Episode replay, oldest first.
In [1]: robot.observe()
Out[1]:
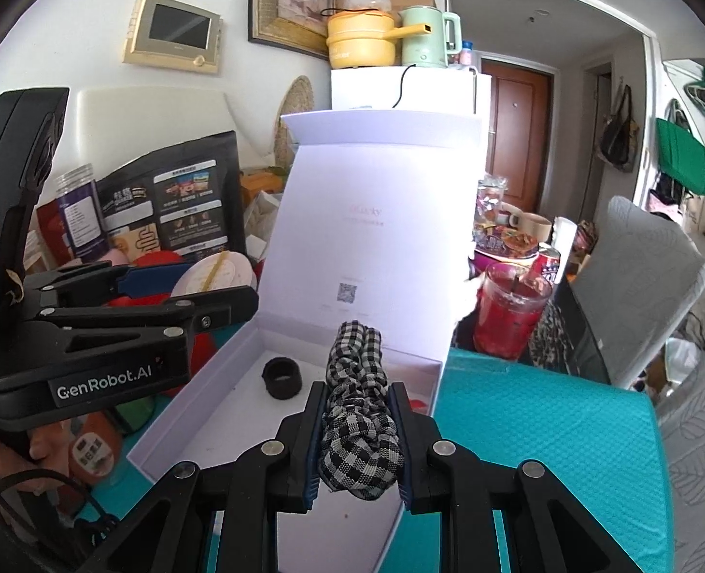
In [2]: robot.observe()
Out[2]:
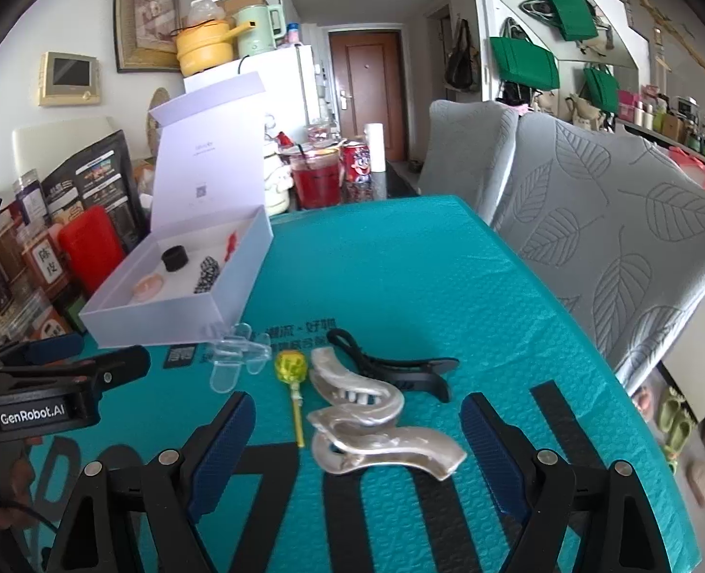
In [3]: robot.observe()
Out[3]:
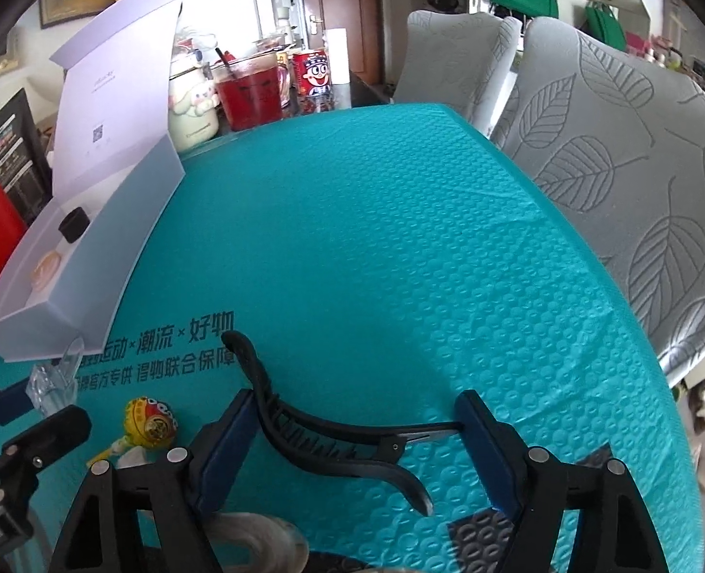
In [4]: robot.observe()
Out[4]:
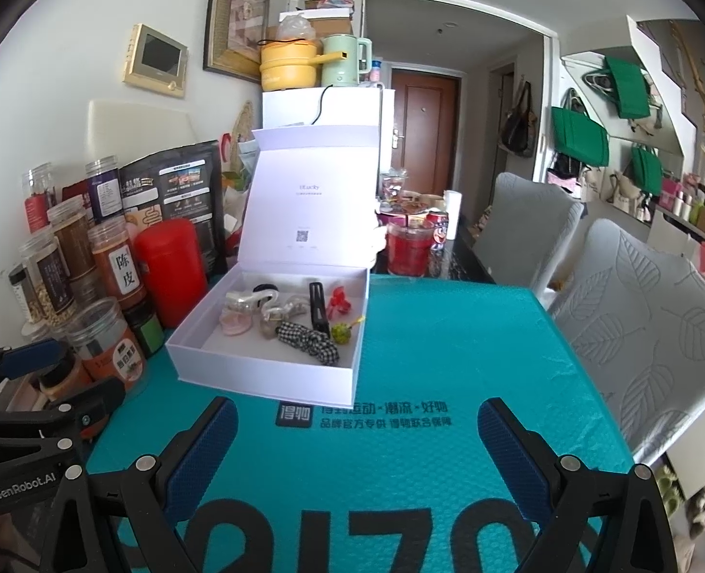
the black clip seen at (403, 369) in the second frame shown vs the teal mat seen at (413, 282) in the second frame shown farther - The teal mat
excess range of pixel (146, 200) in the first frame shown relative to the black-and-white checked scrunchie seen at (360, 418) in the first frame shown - 22.5 cm
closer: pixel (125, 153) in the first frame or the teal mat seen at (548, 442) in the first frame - The teal mat seen at (548, 442) in the first frame
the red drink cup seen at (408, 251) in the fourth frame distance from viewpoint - 52.1 cm
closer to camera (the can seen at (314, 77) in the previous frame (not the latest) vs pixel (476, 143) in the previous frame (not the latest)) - Pixel (476, 143) in the previous frame (not the latest)
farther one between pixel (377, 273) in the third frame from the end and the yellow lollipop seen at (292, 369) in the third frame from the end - Pixel (377, 273) in the third frame from the end
